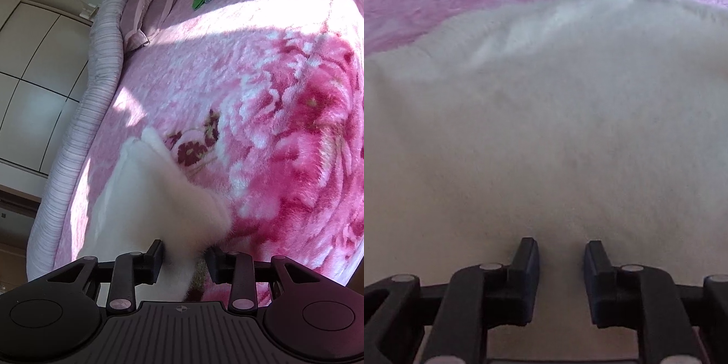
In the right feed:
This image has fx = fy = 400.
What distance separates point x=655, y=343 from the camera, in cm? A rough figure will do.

About 7 cm.

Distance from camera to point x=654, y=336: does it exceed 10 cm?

no

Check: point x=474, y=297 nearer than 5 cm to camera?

no

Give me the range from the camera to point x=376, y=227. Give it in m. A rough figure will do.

I'd say 0.18 m.

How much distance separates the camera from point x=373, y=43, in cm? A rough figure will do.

Looks like 35 cm.

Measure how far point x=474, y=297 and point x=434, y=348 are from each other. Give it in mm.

Looks like 20 mm.

